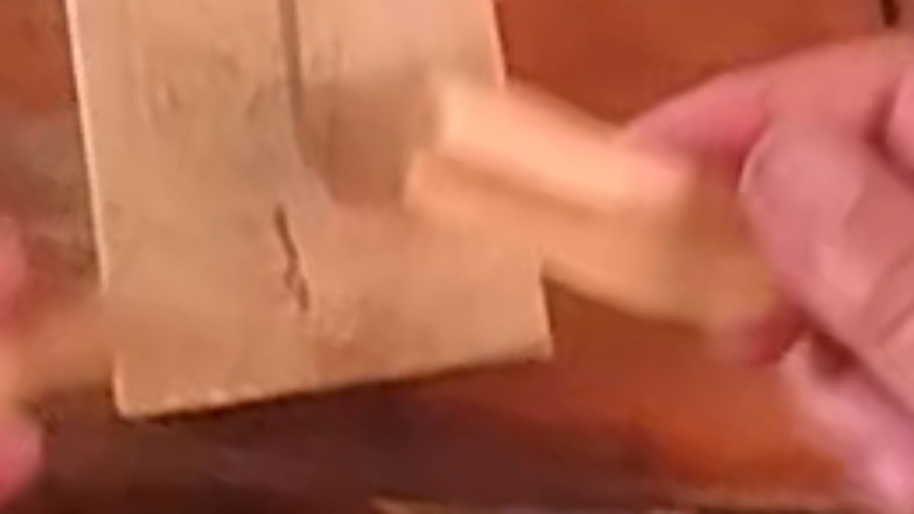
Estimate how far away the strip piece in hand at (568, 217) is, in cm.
29.0
